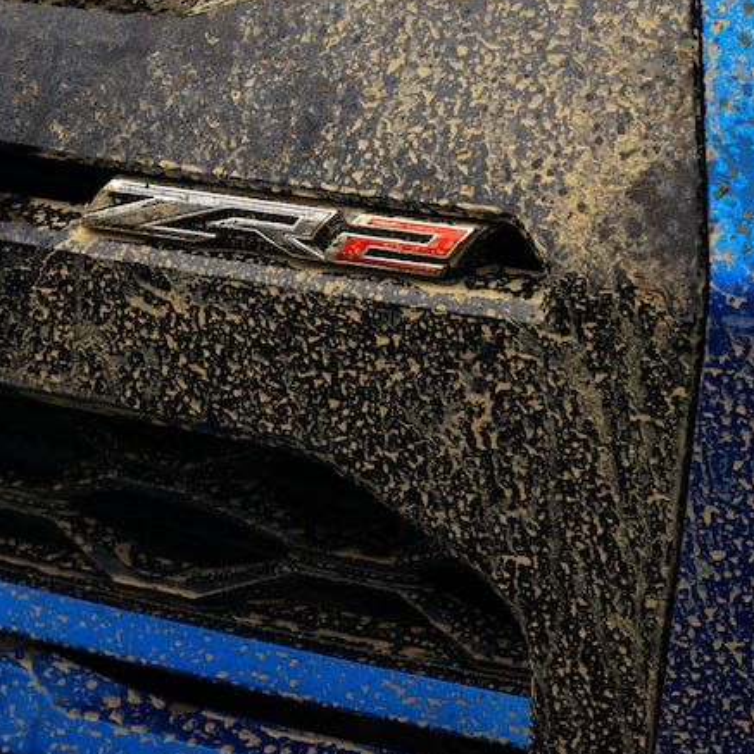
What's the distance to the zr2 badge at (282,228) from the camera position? The camera is 115.0 cm from the zr2 badge at (282,228).
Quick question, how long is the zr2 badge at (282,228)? Somewhere around 16.9 cm.
